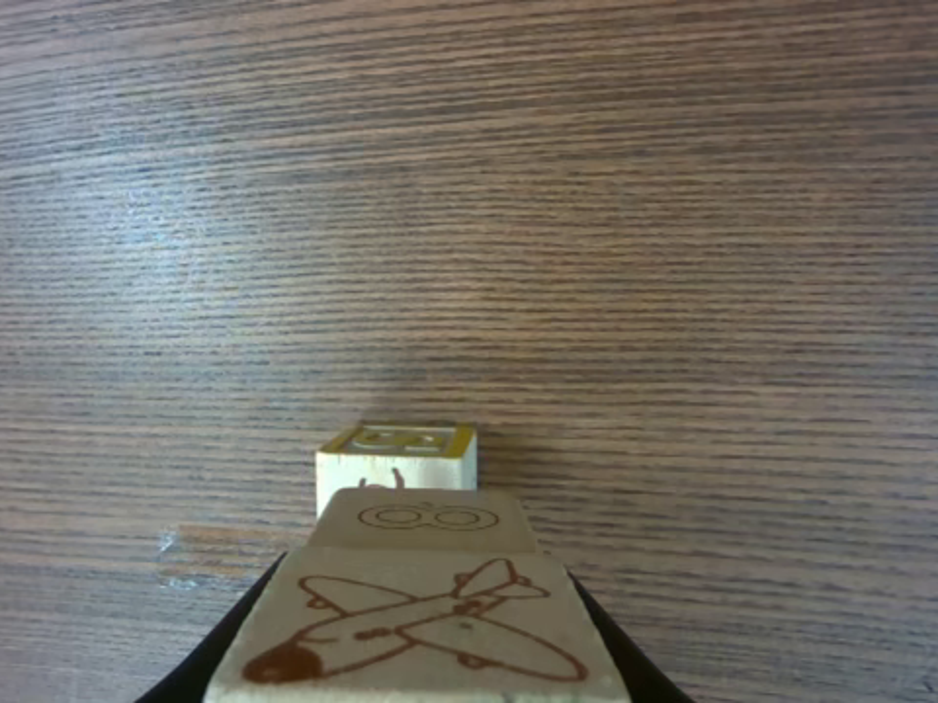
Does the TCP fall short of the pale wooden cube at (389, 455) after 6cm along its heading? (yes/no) no
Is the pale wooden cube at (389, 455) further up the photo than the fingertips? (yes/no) yes
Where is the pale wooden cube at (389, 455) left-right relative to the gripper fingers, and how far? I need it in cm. left: 0.6cm
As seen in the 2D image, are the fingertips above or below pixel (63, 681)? above
